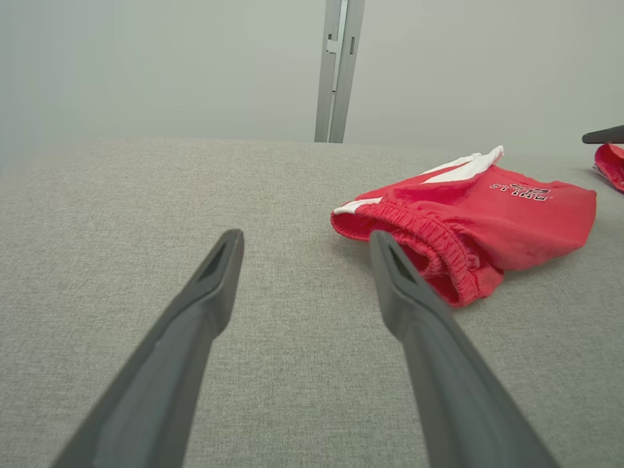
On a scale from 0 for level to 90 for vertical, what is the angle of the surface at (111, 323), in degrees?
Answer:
0 degrees
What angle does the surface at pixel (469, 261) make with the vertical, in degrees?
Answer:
43 degrees
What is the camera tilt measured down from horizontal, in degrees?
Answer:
42 degrees
